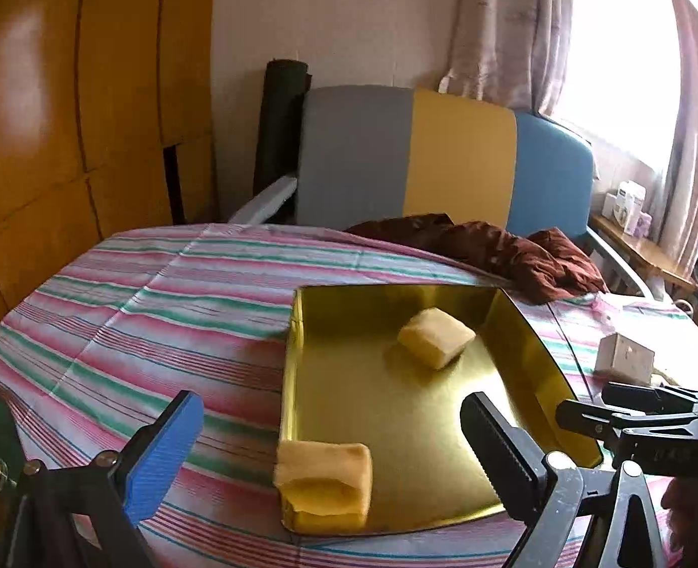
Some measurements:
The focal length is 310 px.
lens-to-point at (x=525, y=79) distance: 85.0cm.
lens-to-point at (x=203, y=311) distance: 39.7cm.
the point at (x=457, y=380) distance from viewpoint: 32.1cm.
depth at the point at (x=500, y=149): 90.7cm.
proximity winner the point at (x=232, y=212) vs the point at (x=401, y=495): The point at (x=401, y=495).
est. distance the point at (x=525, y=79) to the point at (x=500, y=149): 36.7cm.
